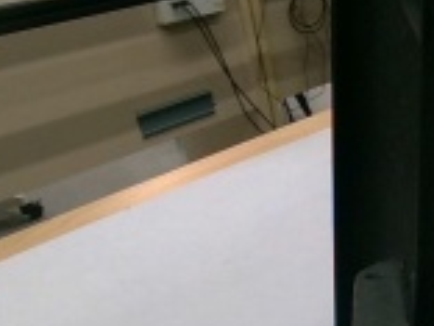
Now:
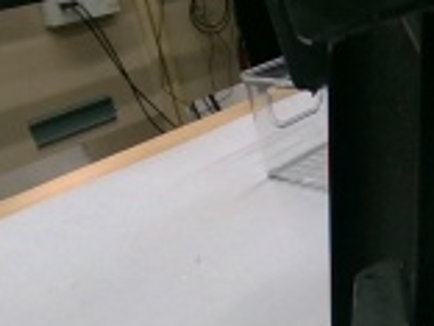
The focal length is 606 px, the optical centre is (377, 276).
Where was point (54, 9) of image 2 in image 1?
[166, 8]
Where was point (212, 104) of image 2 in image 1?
[302, 102]
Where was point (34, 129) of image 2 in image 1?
[141, 120]
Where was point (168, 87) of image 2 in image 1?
[264, 84]
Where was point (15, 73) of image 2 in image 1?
[127, 67]
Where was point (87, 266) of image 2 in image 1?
[232, 245]
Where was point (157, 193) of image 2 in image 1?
[288, 181]
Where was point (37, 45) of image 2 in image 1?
[150, 41]
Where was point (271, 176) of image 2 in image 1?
hidden
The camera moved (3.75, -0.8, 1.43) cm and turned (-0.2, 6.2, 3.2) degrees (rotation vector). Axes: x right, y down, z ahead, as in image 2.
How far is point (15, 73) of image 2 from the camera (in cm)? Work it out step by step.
Same point in image 1: (127, 67)
Lens distortion: too large to triangulate
Estimated depth ≈ 132.5 cm
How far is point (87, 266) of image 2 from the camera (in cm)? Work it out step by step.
Same point in image 1: (232, 245)
Lens distortion: small
Without the rotation = (232, 245) rotated by (0.2, -6.2, -3.2) degrees = (159, 252)
Parallax in x = 159 - 87 = 72 px
Pixels from centre = 159 - 377 = -218 px
Depth = (focal length · move right - pixels from centre · move ahead) / parallax = (606 · 3.75 - (-218) · 1.43) / 72 = (2272.5 - (-311.74)) / 72 = 2584.24 / 72 = 35.9 cm
